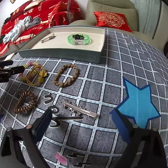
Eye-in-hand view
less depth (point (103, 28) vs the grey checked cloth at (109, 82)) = grey checked cloth at (109, 82)
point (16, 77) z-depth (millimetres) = 171
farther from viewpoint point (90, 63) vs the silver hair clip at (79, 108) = point (90, 63)
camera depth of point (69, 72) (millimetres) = 170
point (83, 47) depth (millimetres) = 222
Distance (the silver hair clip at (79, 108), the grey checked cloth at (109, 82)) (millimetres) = 79
